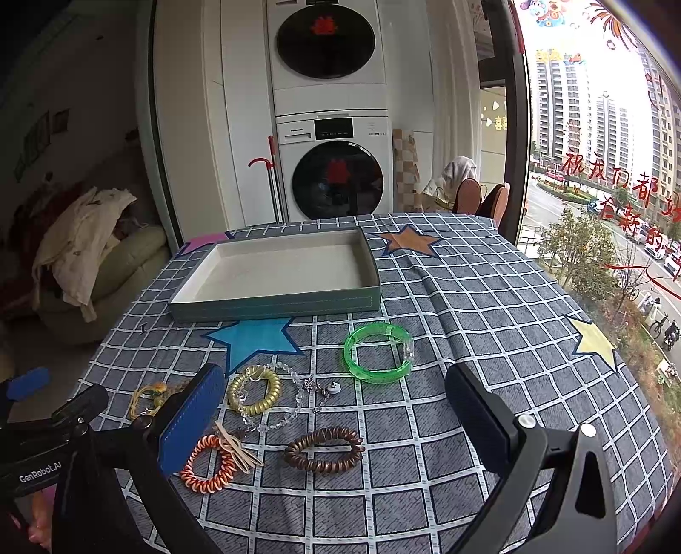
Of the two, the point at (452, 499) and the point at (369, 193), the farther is the point at (369, 193).
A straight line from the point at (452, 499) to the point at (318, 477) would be 0.104 metres long.
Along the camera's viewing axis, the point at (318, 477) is 0.162 metres out.
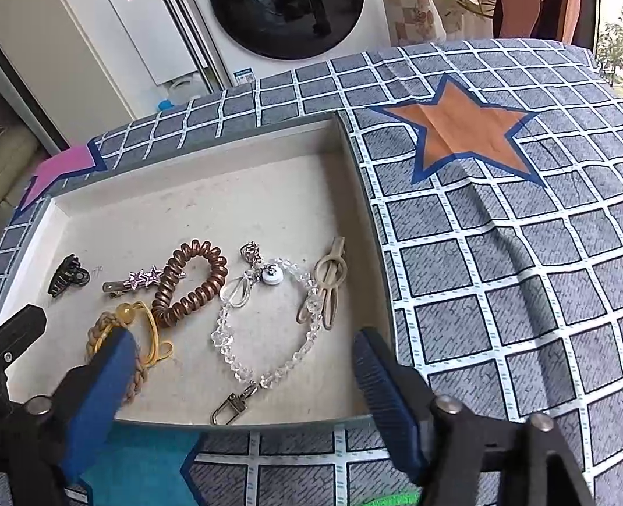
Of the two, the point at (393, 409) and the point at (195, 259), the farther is the point at (195, 259).
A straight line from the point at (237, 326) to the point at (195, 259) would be 0.065 metres long.
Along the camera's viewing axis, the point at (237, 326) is 0.200 metres out.
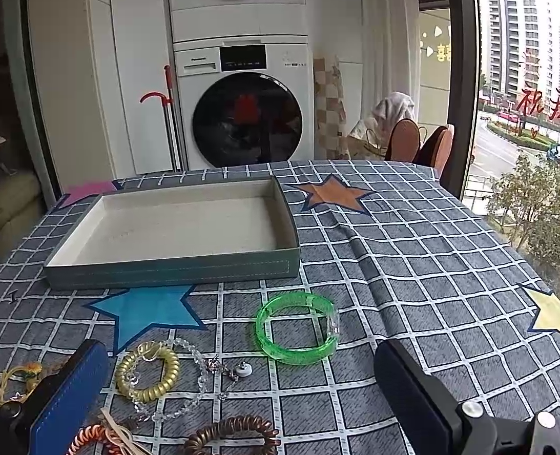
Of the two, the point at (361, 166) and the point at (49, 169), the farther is the point at (49, 169).
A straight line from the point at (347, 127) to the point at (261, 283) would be 1.388 metres long.
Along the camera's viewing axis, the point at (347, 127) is 1.532 metres out.
